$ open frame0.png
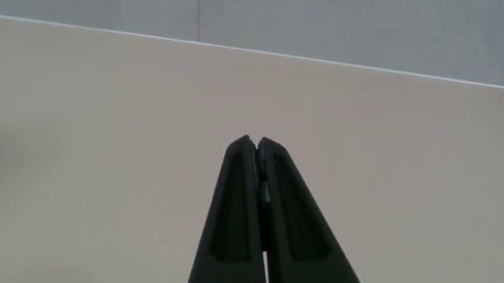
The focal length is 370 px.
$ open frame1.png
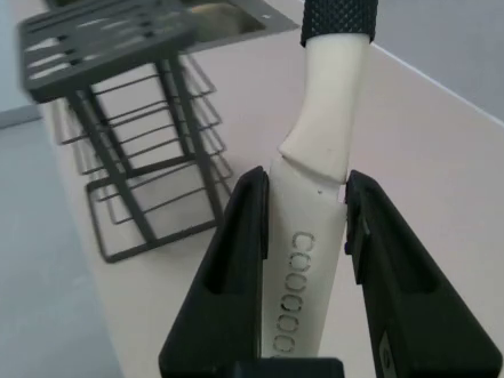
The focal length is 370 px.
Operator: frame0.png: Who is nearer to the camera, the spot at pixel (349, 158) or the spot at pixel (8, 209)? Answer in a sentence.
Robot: The spot at pixel (8, 209) is closer.
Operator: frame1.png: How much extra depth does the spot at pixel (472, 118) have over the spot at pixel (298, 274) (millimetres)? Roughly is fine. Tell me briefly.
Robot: About 371 mm.
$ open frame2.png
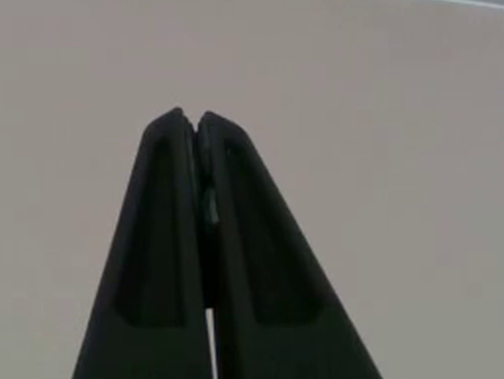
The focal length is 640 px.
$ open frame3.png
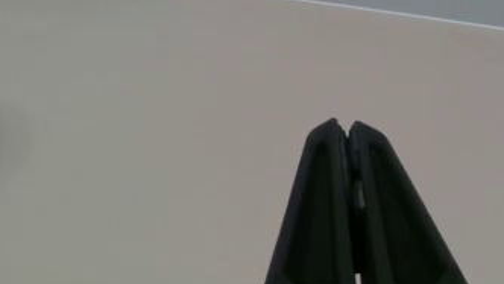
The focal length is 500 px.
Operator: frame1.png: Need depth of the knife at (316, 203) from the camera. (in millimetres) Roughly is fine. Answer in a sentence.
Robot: That's 109 mm.
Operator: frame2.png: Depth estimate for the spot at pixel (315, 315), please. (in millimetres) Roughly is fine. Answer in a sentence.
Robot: I'd say 79 mm.
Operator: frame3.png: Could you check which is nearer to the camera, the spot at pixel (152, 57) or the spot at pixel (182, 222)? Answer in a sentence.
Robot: The spot at pixel (182, 222) is nearer the lens.
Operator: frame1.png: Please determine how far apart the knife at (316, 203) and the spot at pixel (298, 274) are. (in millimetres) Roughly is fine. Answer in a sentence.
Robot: My estimate is 26 mm.
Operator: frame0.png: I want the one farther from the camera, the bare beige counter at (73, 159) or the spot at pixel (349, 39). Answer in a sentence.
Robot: The spot at pixel (349, 39) is the more distant one.
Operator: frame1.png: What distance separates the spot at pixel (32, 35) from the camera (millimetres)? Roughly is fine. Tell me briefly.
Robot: Roughly 293 mm.
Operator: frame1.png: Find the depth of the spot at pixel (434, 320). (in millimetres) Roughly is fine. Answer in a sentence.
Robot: It's about 70 mm away.
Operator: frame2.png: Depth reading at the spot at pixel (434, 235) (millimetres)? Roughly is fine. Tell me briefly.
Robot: Approximately 427 mm.
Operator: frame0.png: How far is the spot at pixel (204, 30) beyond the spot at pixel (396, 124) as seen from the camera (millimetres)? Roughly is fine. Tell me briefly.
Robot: by 221 mm
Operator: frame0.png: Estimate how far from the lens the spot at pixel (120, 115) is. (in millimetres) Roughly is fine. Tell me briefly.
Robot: Roughly 485 mm from the viewpoint.
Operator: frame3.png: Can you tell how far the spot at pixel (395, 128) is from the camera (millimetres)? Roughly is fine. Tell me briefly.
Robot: 458 mm.
